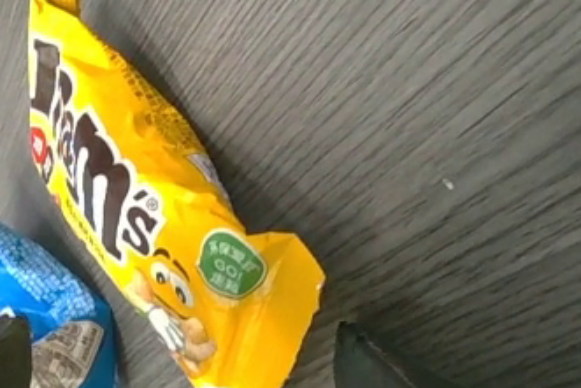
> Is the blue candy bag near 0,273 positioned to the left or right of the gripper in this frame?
left
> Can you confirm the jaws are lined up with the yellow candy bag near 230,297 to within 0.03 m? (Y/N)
Y
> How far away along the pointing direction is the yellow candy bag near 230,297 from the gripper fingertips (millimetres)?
approx. 7 mm
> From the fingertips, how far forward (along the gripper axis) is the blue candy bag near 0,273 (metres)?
approx. 0.069 m
